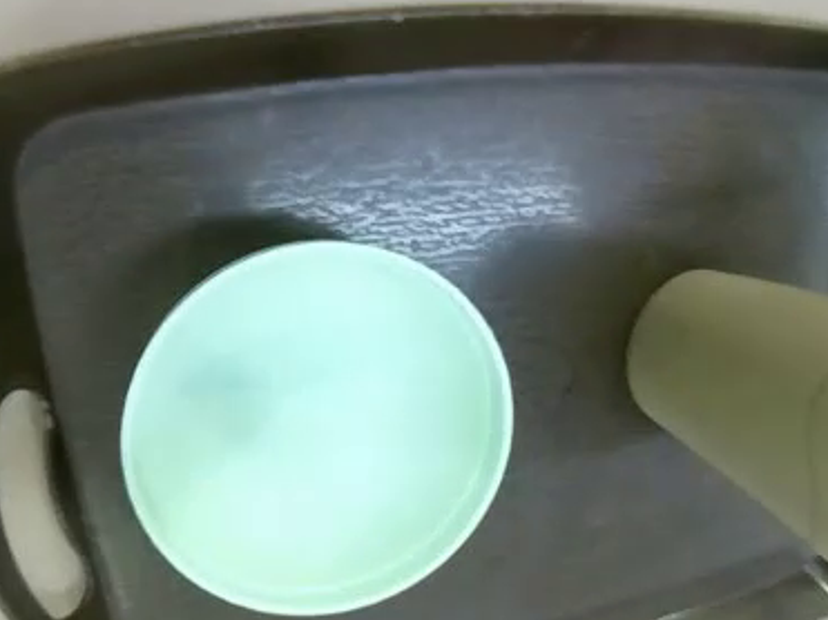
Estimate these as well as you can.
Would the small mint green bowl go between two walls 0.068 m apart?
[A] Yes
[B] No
B
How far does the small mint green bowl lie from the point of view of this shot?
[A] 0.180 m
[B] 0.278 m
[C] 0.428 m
B
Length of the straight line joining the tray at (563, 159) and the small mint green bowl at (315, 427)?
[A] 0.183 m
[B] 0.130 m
B
